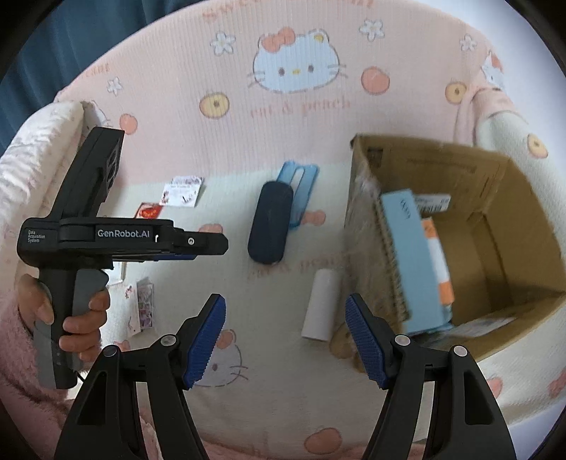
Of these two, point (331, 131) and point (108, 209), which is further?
point (108, 209)

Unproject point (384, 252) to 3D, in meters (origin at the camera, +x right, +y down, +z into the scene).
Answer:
(0.072, 0.009, 0.144)

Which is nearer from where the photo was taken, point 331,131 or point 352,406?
point 352,406

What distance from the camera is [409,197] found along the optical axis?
0.209 metres

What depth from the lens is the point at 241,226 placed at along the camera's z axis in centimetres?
39.0

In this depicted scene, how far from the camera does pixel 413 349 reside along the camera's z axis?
2.54 inches

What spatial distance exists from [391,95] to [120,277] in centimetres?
69.0

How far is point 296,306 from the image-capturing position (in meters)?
0.307

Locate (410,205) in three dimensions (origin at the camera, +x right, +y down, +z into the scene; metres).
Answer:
(0.138, -0.038, 0.205)

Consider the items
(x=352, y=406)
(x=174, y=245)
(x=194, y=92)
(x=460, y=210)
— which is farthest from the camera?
(x=194, y=92)

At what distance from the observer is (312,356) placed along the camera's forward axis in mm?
266

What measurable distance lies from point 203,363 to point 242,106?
0.461m

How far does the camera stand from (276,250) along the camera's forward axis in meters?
0.338

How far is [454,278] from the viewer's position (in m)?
0.280

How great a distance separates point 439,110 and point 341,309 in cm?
46.9

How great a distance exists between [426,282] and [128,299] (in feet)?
1.578

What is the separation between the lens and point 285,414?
8.89 inches

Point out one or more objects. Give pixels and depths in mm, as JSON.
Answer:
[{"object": "light blue packet", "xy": [414, 262], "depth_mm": 176}, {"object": "light blue clip", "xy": [301, 184], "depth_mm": 421}]
